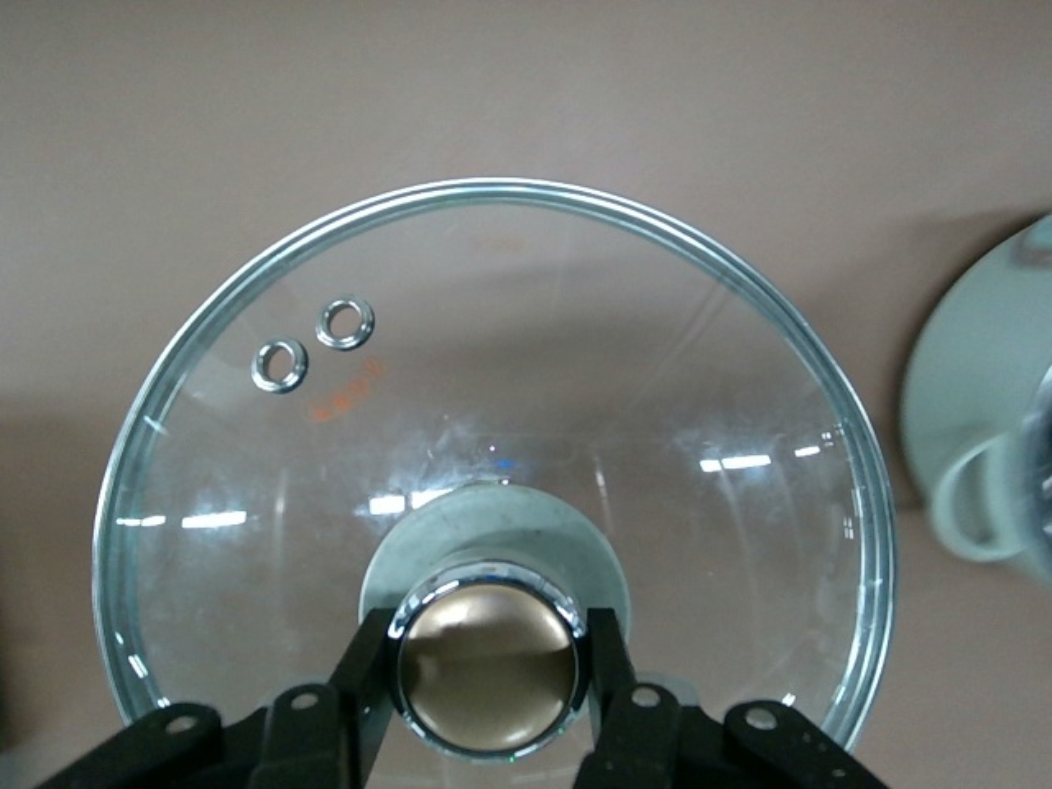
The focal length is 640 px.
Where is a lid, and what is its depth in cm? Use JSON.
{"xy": [275, 444], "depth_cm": 21.3}
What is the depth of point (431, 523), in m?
0.161
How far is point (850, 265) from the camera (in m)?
0.423
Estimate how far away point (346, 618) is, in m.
0.211
